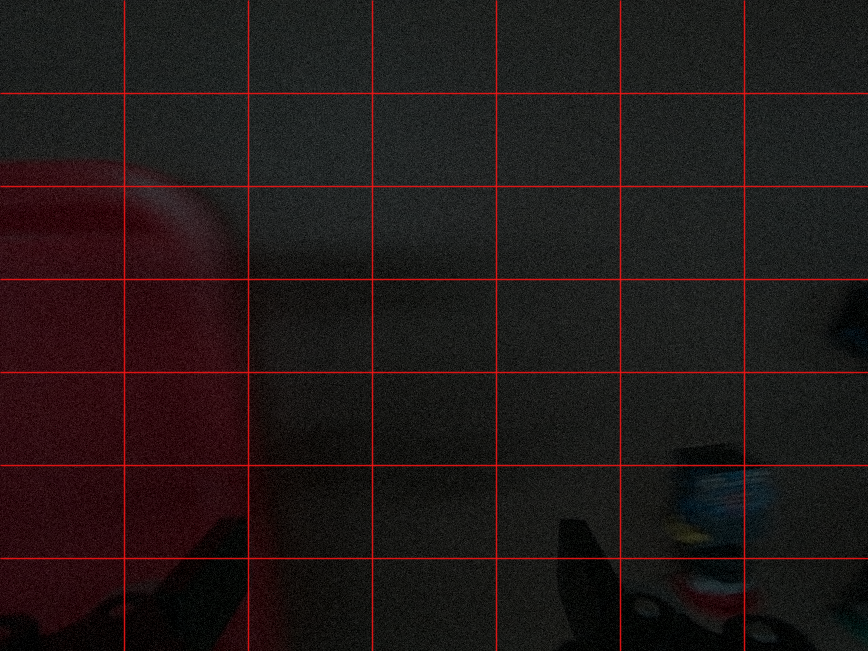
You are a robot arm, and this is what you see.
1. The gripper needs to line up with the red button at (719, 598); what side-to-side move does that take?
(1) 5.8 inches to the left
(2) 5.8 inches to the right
(2) 5.8 inches to the right
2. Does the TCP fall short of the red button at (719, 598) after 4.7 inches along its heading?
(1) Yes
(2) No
(2) No
